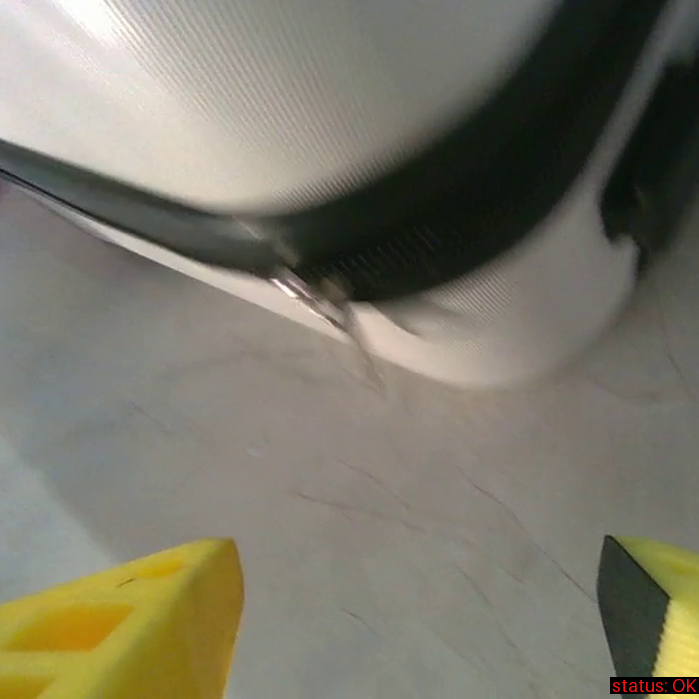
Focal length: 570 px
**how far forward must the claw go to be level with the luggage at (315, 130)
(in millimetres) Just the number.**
27

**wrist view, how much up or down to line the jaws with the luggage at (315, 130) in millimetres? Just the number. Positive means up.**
64

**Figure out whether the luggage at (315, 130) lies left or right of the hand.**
left

